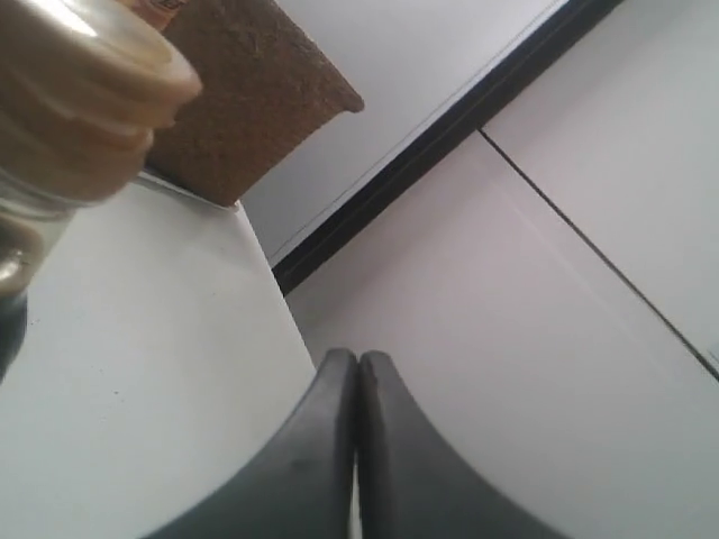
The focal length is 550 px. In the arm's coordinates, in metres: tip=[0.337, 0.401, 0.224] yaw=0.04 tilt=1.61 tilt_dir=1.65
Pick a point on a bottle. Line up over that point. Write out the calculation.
Bottle: at (91, 78)
Spot straight below the gripper: below the picture
Error right in the picture ≈ -0.077 m
Error up in the picture ≈ -0.008 m, after correcting for the viewing angle (in raw pixels, the point is above the landing spot)
Picture right, in the arm's axes = (cos(yaw), sin(yaw)) = (cos(0.04), sin(0.04)) = (0.999, 0.040)
Picture up, in the arm's axes = (-sin(yaw), cos(yaw)) = (-0.040, 0.999)
Move = error right · picture right + error up · picture up = -0.077 · (0.999, 0.040) + (-0.008) · (-0.040, 0.999) = (-0.077, -0.011) m
Target = tip + move = (0.337, 0.401) + (-0.077, -0.011) = (0.260, 0.390) m
Distance to move = √((-0.077)² + (-0.011)²) = 0.078 m
Lined up already (within 0.02 m)? 0.078 ≥ 0.02, so no
